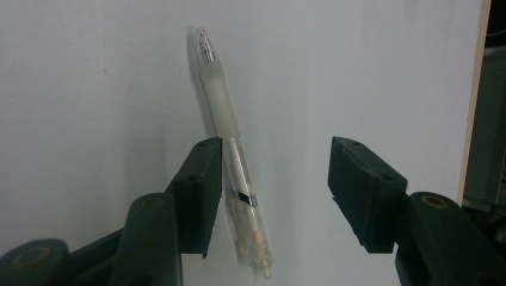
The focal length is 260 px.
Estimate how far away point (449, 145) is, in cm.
29.2
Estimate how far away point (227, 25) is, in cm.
13.6
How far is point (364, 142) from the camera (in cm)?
21.1
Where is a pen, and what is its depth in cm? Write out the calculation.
Pixel: (252, 242)
Endpoints: (198, 28), (258, 270)
Apparent span = √((258 - 198)² + (270 - 28)²) = 249 px
Real span ≈ 14.3 cm
Distance from the camera = focal length · real span / apparent span = 260 · 14.3 / 249 = 14.9 cm
